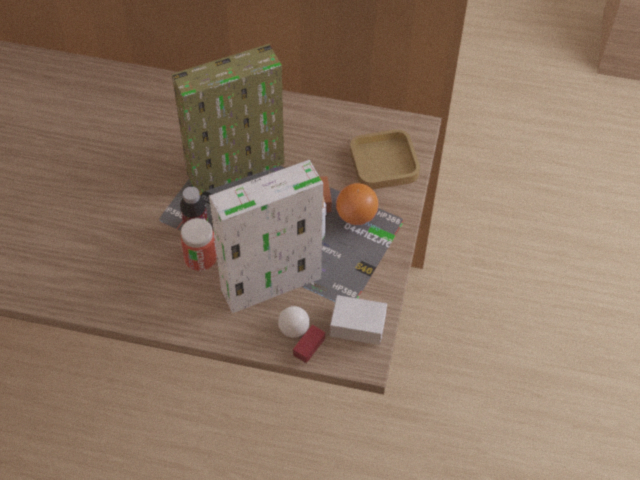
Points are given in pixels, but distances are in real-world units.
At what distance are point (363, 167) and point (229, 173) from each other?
27.5 centimetres

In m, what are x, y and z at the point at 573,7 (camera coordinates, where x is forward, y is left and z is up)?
(3.650, -0.860, 0.789)

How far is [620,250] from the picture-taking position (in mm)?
3099

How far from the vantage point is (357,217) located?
2.077 m

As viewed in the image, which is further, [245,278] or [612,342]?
[612,342]

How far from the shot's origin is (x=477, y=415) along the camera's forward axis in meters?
2.806

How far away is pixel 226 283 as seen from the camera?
1.950m

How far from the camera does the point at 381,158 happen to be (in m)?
2.217

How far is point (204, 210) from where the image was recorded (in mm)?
2056

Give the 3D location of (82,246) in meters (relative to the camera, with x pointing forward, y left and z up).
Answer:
(2.092, 0.462, -0.013)

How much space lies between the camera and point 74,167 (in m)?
2.200

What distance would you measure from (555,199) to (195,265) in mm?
1498

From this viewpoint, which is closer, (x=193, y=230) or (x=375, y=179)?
(x=193, y=230)

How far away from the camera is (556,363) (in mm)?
2893

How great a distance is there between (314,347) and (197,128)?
1.515 feet

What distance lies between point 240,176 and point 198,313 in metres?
0.321

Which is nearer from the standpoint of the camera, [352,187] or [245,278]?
[245,278]
